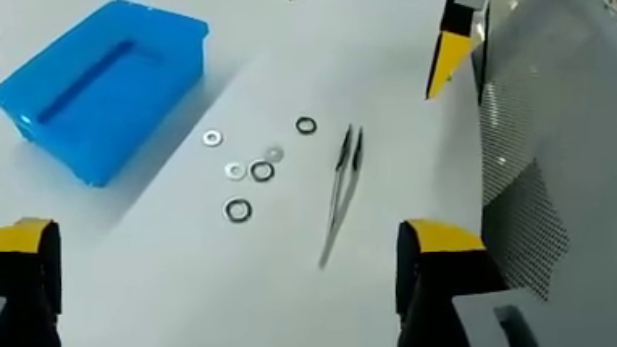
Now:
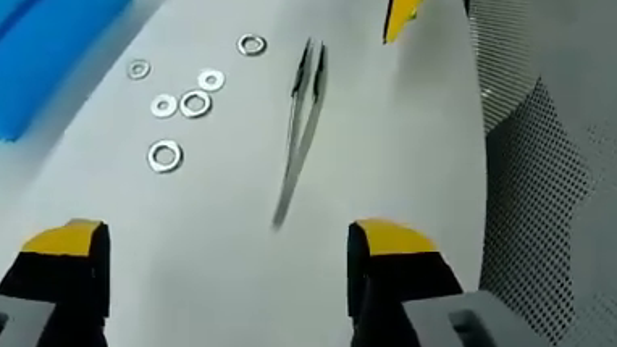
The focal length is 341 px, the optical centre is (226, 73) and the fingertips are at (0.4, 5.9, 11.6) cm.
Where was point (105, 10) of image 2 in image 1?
[182, 84]
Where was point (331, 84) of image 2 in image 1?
[366, 161]
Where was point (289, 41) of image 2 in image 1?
[334, 124]
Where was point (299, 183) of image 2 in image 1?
[339, 235]
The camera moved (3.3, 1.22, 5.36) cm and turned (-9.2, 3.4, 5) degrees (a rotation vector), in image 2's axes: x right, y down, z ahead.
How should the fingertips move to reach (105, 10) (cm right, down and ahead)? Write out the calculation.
In image 1: (182, 84)
Lens distortion: too large to triangulate
Depth by eye ~ 24.0 cm
Right of the camera ~ -9.0 cm
Down from the camera ~ -4.7 cm
From the fingertips = (right, down, depth) - fingertips = (-9.0, -4.7, 24.0) - (0.4, 5.9, 11.6) = (-9.4, -10.6, 12.4) cm
Is that point where the fingertips would close? no
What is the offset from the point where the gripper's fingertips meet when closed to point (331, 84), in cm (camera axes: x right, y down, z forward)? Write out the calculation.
In image 1: (366, 161)
Lens distortion: too large to triangulate
Depth by eye ~ 20.3 cm
Right of the camera ~ 6.5 cm
Down from the camera ~ 0.7 cm
From the fingertips = (right, down, depth) - fingertips = (6.5, 0.7, 20.3) - (0.4, 5.9, 11.6) = (6.1, -5.2, 8.7) cm
Is that point where the fingertips would close? no
